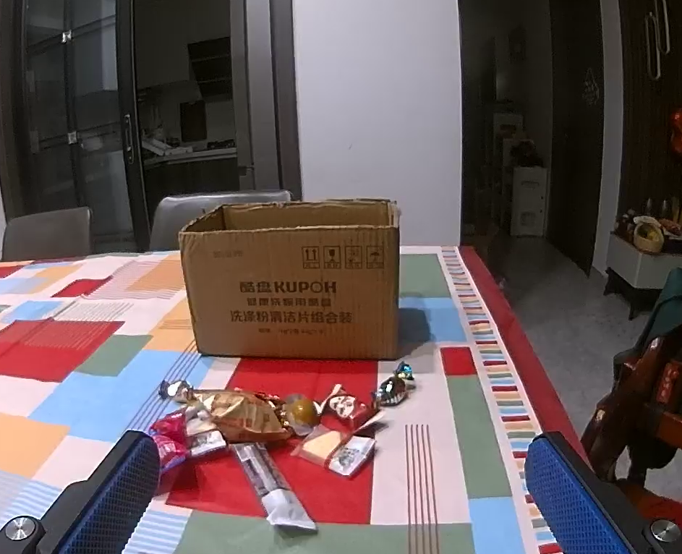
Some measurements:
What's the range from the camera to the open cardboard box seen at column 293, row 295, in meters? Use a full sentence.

In camera coordinates, the open cardboard box seen at column 293, row 295 has a depth of 0.466 m.

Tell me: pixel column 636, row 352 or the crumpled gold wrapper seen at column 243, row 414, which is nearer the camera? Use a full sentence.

Between pixel column 636, row 352 and the crumpled gold wrapper seen at column 243, row 414, the one closer to the camera is the crumpled gold wrapper seen at column 243, row 414.

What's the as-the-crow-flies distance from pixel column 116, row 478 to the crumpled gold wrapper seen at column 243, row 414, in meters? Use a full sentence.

The estimated distance from the crumpled gold wrapper seen at column 243, row 414 to pixel column 116, row 478 is 0.280 m.

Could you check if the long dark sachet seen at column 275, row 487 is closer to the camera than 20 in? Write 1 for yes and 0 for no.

1

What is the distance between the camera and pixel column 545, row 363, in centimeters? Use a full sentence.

The z-distance from the camera to pixel column 545, row 363 is 175.3 cm.

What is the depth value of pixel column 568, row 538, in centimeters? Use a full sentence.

From where the picture was taken, pixel column 568, row 538 is about 7.6 cm away.

